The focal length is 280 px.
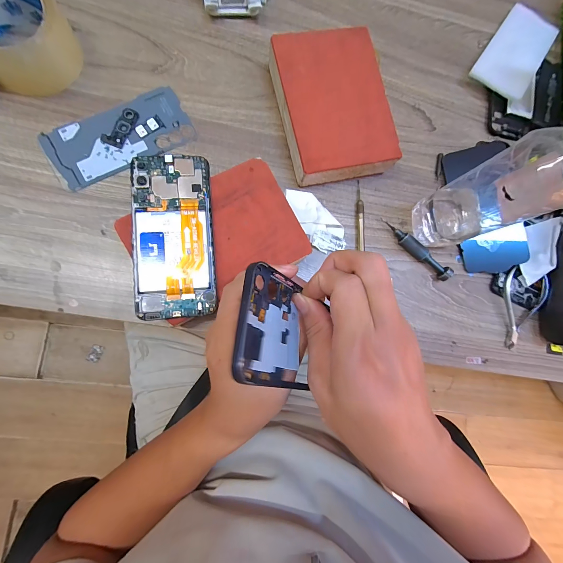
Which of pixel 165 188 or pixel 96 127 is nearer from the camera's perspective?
pixel 165 188

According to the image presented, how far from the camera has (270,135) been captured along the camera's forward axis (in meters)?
0.331

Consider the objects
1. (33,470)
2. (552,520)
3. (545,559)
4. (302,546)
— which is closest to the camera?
(302,546)

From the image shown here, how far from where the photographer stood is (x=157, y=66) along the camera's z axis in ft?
1.050

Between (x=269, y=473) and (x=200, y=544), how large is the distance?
0.099 m

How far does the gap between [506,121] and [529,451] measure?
4.394ft

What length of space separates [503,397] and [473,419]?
0.187 meters

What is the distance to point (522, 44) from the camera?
367 mm

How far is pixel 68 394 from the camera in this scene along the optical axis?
2.959ft

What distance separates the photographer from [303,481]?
11.64 inches

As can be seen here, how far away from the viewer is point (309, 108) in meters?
0.294

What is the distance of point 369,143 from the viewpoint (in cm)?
30.1

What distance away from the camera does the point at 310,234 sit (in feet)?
1.049

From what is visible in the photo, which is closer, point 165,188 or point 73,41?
point 165,188

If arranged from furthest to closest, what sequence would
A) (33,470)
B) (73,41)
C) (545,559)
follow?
(33,470)
(73,41)
(545,559)

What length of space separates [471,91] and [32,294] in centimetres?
58.3

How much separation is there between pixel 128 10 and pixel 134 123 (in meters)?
0.140

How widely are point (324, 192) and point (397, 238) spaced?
10.4 centimetres

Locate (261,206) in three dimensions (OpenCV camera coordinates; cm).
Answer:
(-2.0, -7.7, 28.1)

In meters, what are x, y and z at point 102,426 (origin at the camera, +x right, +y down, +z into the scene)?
(-0.600, 0.484, 0.920)

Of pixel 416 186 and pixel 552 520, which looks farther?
pixel 552 520

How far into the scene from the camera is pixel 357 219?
0.330 metres

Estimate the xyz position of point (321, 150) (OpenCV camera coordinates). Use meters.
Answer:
(0.043, -0.140, 0.293)
